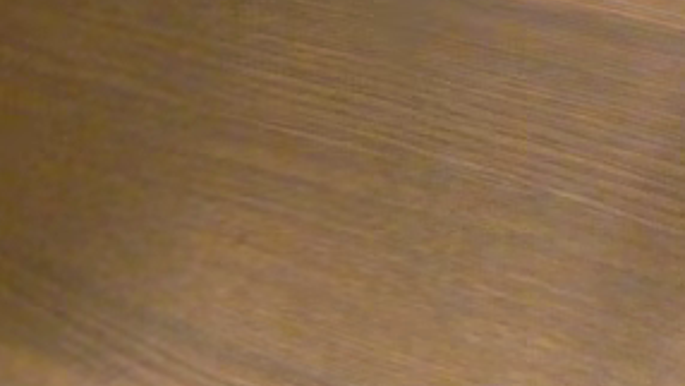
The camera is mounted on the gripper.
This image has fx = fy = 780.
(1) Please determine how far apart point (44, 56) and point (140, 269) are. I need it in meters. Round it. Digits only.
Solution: 0.16
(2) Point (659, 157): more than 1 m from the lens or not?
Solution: No
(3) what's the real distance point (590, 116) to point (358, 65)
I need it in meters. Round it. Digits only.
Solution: 0.13
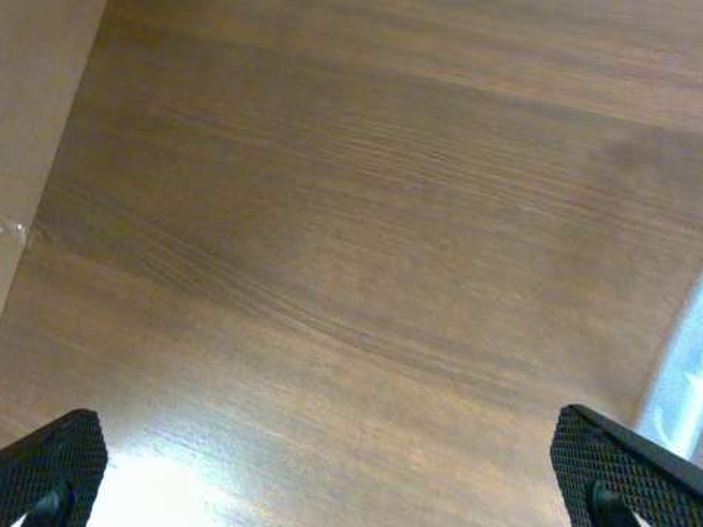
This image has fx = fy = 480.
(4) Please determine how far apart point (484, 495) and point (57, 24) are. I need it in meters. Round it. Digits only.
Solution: 0.65
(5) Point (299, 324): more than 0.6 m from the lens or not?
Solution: No
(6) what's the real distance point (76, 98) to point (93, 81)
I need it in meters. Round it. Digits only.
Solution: 0.03
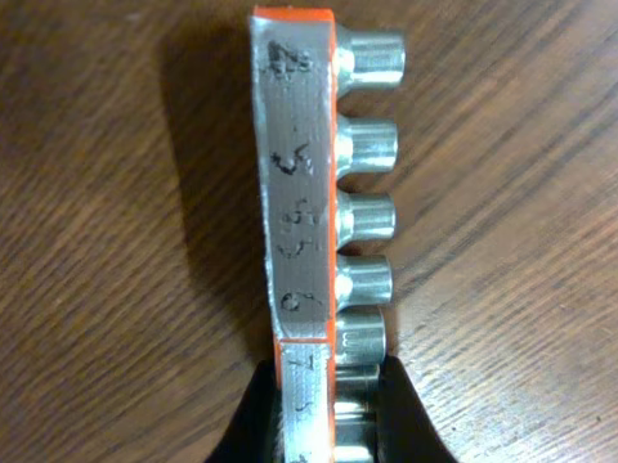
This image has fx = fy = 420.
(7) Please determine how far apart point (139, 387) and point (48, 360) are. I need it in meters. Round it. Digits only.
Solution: 0.02
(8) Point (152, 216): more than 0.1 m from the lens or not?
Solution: No
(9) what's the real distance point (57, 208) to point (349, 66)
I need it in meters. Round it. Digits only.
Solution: 0.06
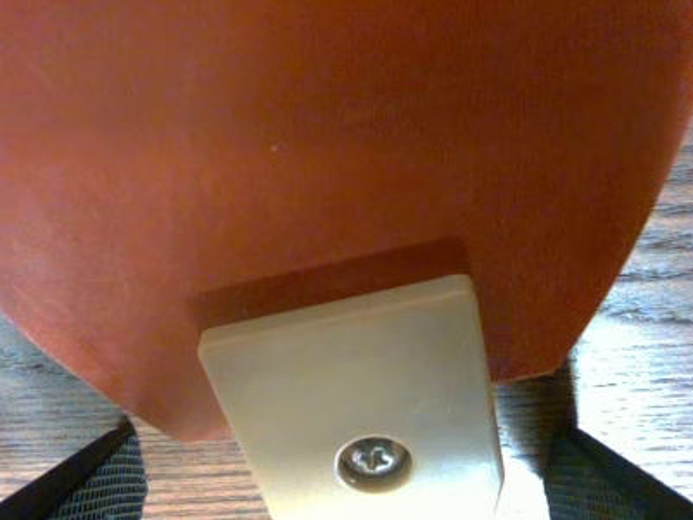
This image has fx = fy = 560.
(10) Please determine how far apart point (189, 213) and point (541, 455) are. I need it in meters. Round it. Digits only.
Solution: 0.07
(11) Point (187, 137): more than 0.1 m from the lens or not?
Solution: No
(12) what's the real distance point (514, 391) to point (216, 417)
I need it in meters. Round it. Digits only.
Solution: 0.05
